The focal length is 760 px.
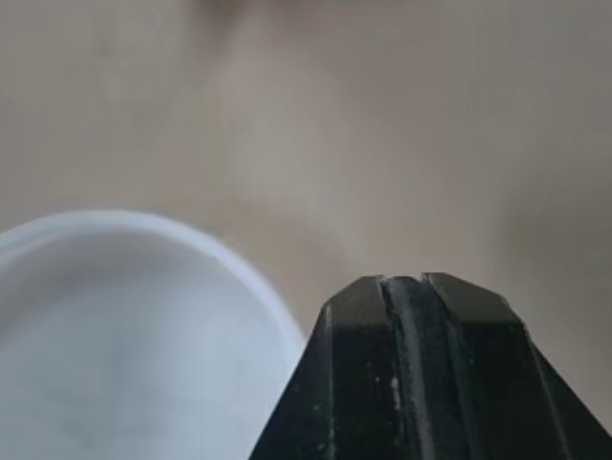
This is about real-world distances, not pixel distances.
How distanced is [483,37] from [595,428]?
8.9 cm

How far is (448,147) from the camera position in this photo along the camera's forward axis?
133 mm

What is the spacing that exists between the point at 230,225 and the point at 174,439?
0.118ft

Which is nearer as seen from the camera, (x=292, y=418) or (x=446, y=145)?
(x=292, y=418)

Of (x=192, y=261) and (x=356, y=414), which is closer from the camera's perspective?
(x=356, y=414)

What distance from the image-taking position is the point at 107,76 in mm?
132

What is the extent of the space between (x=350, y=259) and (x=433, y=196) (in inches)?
0.73

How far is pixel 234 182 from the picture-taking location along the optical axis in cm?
13.1

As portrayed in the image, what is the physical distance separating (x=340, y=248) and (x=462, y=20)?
4.7 centimetres

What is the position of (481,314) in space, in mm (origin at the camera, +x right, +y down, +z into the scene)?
(18, 9, 76)

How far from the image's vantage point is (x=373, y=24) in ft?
0.45

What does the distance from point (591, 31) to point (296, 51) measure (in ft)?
0.18

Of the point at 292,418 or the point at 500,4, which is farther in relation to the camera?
the point at 500,4

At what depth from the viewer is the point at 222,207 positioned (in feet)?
0.43

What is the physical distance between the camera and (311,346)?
7.5cm

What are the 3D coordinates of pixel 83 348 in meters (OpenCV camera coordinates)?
(-0.035, 0.019, 0.119)

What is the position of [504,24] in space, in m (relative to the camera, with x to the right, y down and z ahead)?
(0.036, -0.038, 0.136)

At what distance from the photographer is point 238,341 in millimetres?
122

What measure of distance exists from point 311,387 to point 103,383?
5.9 centimetres

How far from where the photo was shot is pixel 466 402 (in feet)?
0.22

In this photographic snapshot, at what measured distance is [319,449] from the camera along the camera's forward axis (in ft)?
0.21
